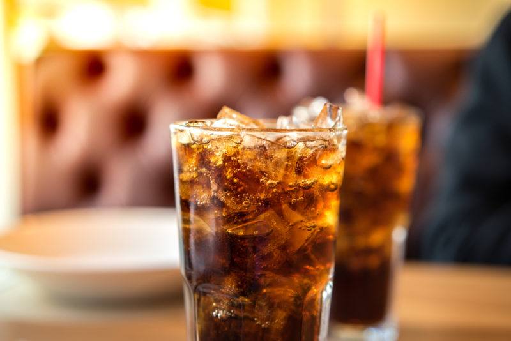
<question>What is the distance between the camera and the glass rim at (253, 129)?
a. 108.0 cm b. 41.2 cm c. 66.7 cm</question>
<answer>b.</answer>
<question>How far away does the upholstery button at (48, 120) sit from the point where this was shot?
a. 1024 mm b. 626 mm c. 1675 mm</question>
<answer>a.</answer>
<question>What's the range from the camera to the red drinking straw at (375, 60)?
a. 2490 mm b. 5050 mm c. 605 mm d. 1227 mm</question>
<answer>c.</answer>
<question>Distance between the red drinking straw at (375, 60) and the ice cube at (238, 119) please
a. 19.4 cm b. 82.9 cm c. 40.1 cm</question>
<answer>a.</answer>
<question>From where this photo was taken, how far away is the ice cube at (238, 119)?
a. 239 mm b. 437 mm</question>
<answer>b.</answer>
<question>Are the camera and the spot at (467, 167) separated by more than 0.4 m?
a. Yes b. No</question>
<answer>a.</answer>
